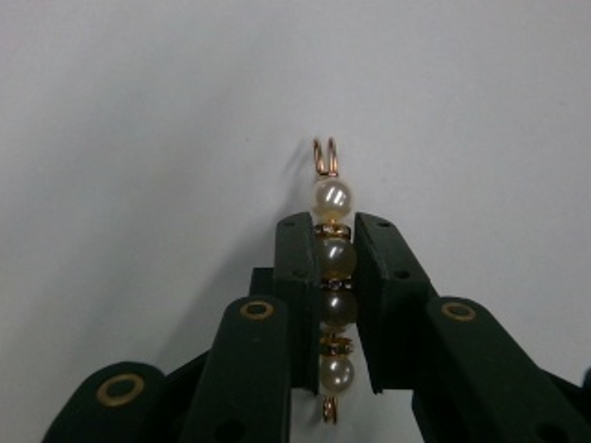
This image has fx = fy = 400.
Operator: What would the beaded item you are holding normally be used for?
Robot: Decoration, as jewellery or an accessory
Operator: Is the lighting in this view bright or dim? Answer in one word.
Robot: Dim
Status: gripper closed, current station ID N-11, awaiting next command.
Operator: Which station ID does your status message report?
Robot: The status message reports station ID N-11.
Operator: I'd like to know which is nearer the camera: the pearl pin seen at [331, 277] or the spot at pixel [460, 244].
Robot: The pearl pin seen at [331, 277].
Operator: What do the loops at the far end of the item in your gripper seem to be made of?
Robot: Gold-coloured metal wire
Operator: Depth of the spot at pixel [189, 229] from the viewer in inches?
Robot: Roughly 4.6 inches.
